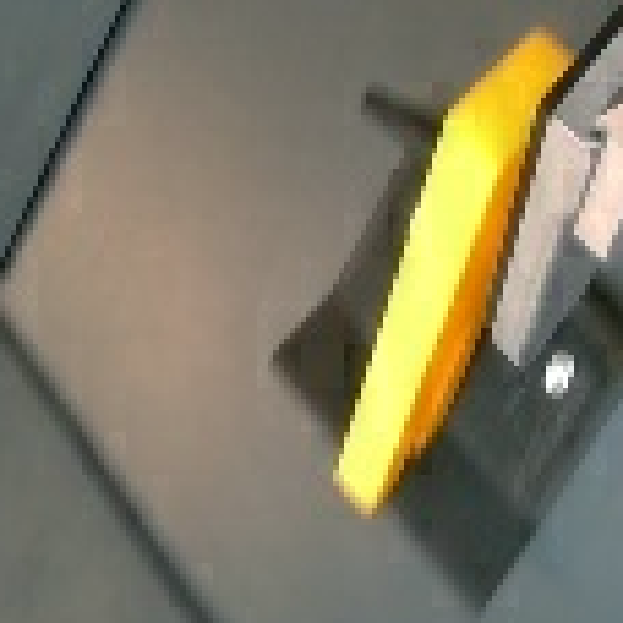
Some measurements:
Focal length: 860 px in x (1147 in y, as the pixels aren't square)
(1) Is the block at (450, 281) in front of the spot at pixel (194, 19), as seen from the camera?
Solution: yep
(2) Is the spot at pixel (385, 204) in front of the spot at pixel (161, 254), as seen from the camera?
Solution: yep
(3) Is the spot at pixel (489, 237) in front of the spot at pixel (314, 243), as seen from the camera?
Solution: yep
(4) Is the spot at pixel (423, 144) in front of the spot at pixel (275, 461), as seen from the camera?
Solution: yep
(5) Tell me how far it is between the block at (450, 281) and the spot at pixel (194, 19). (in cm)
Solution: 22.5
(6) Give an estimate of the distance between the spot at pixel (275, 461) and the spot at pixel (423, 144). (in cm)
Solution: 15.7
